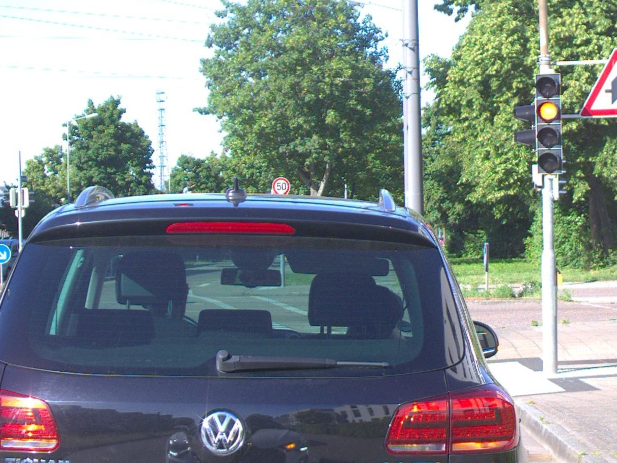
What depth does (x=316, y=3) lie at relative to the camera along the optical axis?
223 ft

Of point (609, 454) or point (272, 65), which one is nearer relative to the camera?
point (609, 454)

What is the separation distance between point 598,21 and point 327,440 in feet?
148

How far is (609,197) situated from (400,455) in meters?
47.7

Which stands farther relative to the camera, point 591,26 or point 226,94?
point 226,94

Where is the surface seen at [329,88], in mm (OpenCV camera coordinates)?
(776, -5272, 66660)

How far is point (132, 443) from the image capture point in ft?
15.2

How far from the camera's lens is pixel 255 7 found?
68.1 meters

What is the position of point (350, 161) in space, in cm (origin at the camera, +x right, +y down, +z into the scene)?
(160, -268, 6875)

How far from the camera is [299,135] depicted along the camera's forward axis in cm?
6758

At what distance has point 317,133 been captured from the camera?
6914 cm

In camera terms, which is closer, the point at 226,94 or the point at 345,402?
the point at 345,402

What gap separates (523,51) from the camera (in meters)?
48.5

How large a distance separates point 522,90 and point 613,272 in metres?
5.60

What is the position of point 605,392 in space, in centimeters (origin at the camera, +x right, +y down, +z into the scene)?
(287, 154, 1727)

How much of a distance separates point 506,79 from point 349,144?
2685 cm

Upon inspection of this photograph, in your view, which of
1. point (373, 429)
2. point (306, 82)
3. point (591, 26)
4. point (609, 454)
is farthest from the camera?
point (306, 82)

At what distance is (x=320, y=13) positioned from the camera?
68.6 meters

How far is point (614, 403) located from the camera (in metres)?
15.5

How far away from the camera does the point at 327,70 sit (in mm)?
69764

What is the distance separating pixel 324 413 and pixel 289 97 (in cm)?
6449

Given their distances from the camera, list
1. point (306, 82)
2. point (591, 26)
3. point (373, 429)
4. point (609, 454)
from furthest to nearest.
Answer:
point (306, 82) → point (591, 26) → point (609, 454) → point (373, 429)

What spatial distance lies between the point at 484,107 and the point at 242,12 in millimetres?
19266
